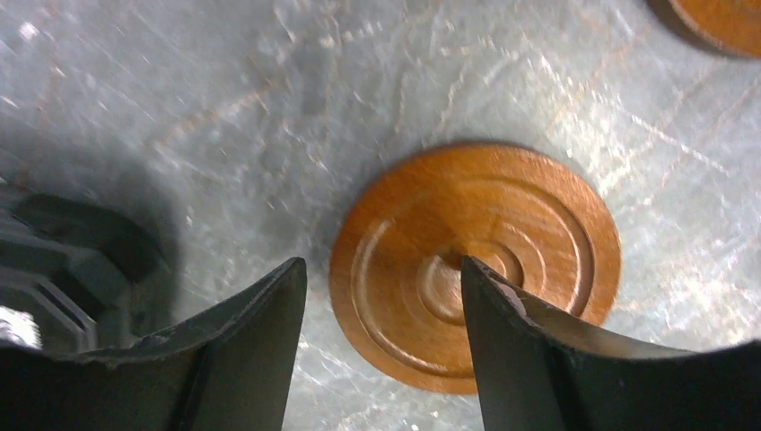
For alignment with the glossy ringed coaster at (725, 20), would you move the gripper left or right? right
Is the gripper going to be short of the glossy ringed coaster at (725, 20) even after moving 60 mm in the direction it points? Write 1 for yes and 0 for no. 0
